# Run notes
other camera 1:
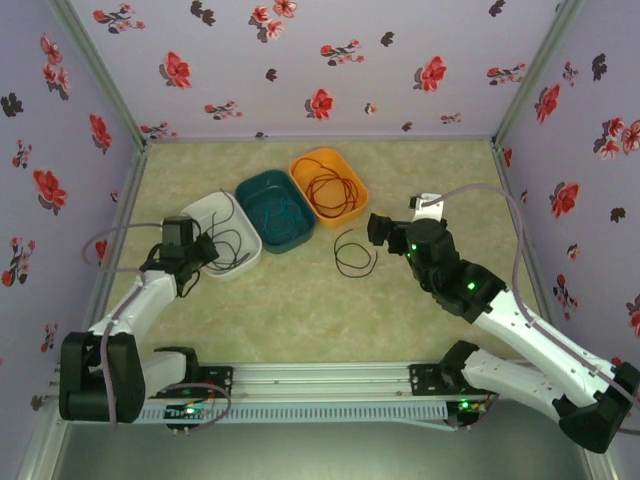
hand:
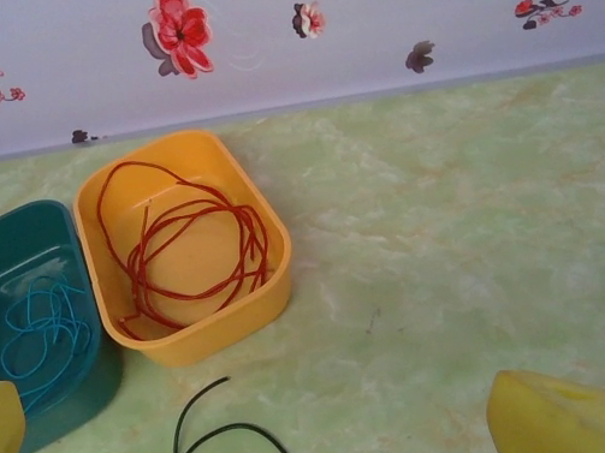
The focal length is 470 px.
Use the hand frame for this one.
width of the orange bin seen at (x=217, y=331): 0.164 m
